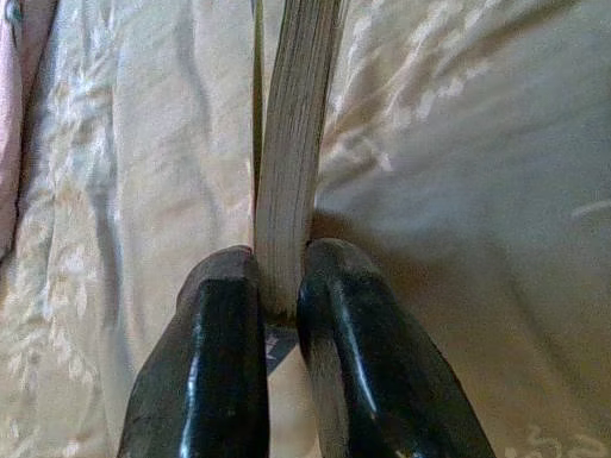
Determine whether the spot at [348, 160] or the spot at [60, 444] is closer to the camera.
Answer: The spot at [348, 160] is in front.
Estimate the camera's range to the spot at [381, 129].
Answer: Depth: 30.4cm.
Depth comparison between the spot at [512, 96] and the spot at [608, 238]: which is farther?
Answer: That's the spot at [512, 96].
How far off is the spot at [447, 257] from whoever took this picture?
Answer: It's roughly 25.4cm from the lens.
